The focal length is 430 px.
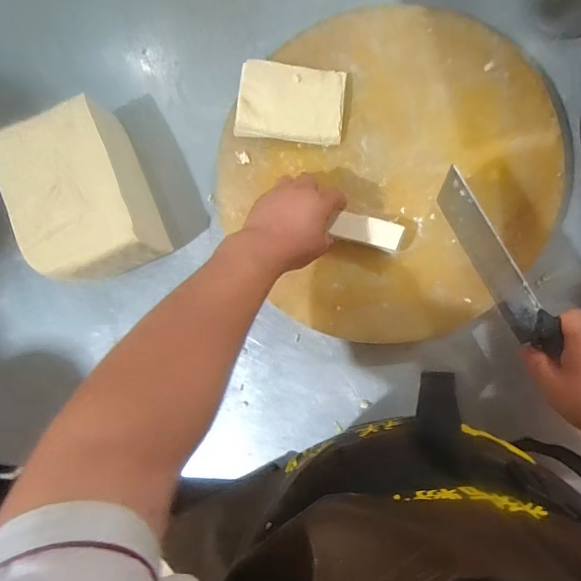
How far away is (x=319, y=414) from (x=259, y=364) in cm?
9.7

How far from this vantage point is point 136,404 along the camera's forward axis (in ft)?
0.92

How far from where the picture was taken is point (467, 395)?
0.48 meters

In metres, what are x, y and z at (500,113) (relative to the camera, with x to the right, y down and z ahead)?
(0.239, -0.198, 0.487)

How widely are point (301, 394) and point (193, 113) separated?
404mm

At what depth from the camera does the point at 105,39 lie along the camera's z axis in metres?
0.64

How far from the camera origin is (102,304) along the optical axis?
0.59m

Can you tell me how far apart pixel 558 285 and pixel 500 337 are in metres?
0.09

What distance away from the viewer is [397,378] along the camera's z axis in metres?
0.50

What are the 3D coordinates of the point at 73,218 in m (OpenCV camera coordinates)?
(-0.249, -0.081, 0.525)

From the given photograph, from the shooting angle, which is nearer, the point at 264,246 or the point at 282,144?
the point at 264,246

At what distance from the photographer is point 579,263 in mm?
472

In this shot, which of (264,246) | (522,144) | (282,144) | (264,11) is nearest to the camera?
(264,246)

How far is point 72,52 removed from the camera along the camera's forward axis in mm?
645

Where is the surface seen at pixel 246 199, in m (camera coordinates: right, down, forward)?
(-0.052, -0.109, 0.537)

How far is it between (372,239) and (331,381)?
6.99 inches

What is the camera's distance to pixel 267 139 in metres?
0.54

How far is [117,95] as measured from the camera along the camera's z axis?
0.61m

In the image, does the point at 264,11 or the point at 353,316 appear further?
the point at 264,11

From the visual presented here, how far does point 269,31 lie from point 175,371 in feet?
1.67

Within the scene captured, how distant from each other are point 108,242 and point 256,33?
1.145 ft

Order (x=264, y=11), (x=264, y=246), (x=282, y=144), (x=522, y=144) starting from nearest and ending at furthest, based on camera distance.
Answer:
(x=264, y=246) → (x=522, y=144) → (x=282, y=144) → (x=264, y=11)
